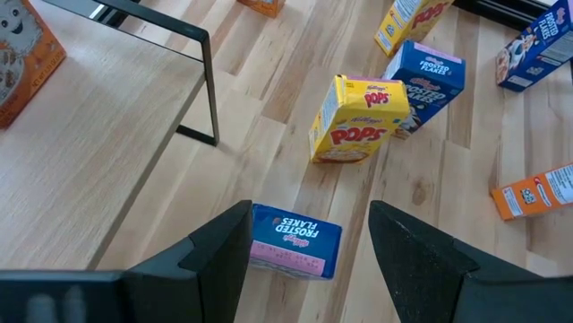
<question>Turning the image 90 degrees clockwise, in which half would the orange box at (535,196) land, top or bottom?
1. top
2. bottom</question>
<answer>2.</answer>
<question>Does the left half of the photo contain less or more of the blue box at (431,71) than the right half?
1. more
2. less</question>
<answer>2.</answer>
